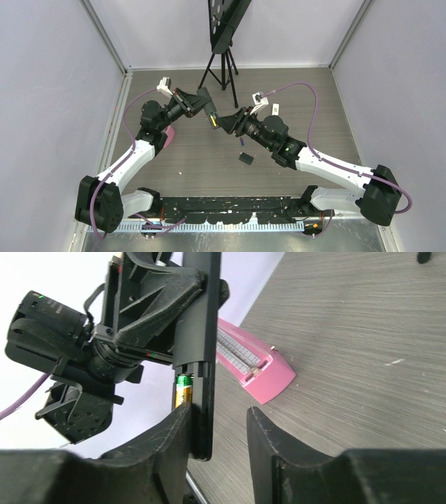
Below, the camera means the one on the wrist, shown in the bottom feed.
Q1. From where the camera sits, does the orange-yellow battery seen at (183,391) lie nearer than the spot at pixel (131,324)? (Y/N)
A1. Y

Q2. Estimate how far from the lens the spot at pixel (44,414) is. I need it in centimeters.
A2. 27.4

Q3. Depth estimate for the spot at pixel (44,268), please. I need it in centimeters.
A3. 54.2

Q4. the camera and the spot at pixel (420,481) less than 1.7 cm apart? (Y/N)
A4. N

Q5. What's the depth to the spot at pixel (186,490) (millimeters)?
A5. 540

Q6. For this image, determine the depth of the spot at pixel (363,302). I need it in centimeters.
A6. 45.3

